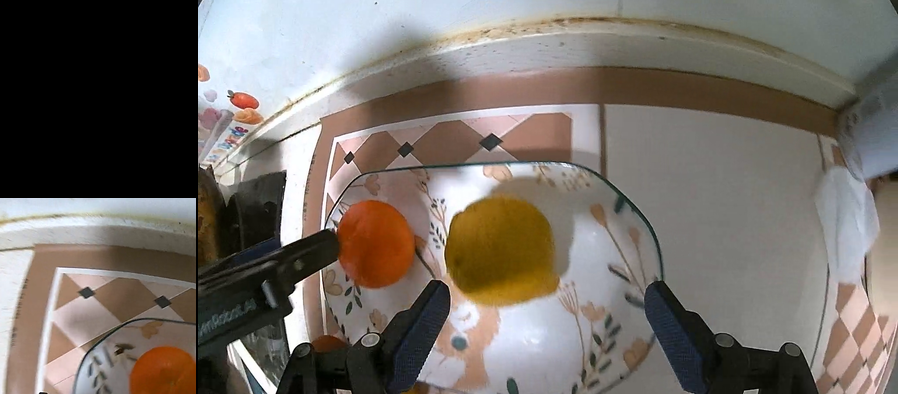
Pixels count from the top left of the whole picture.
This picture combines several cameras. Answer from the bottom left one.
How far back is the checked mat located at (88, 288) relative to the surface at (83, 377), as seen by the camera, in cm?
5.2 centimeters
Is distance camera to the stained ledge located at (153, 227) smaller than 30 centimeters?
Yes
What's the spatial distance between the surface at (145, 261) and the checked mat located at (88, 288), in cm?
7.3 centimeters
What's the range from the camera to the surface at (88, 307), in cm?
21.7 centimeters
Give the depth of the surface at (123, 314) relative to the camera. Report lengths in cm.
21.0 centimeters
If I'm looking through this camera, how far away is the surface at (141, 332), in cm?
18.3 centimeters
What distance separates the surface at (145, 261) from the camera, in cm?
22.5 centimeters
